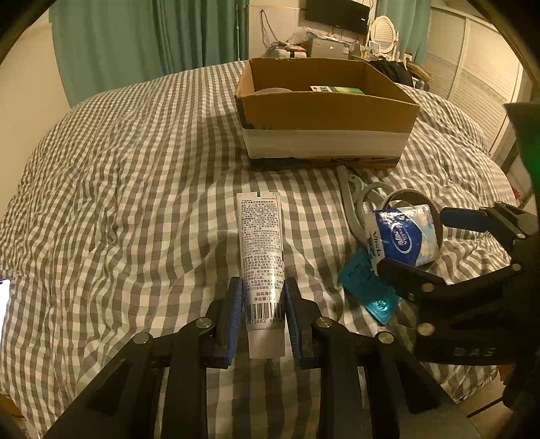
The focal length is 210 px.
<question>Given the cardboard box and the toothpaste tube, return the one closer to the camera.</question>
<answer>The toothpaste tube, it seems.</answer>
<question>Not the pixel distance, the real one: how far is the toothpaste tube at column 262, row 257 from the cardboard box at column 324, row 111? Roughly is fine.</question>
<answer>Looks like 0.17 meters.</answer>
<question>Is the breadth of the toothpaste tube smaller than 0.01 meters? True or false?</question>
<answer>false</answer>
